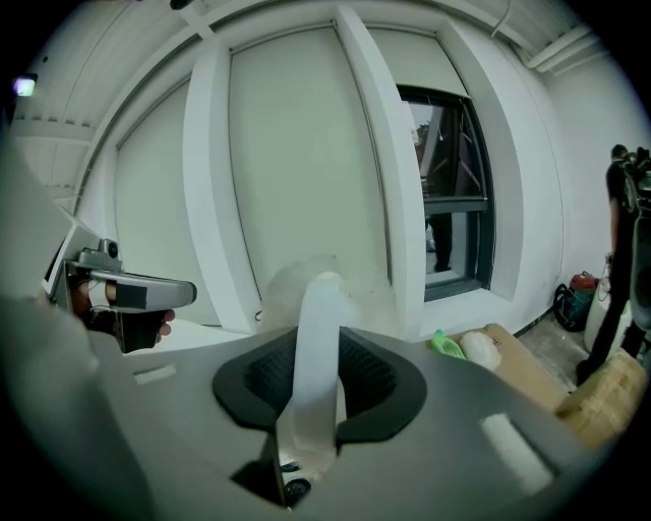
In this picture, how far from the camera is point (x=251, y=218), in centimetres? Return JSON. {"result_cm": 80.8}
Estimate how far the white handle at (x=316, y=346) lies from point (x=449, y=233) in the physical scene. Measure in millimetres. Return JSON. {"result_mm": 1377}
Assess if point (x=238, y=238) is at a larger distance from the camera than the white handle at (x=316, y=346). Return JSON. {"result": true}
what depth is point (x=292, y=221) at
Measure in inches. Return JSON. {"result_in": 31.2}
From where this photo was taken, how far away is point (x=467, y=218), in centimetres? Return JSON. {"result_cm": 97.0}
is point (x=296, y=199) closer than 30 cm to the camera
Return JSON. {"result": false}
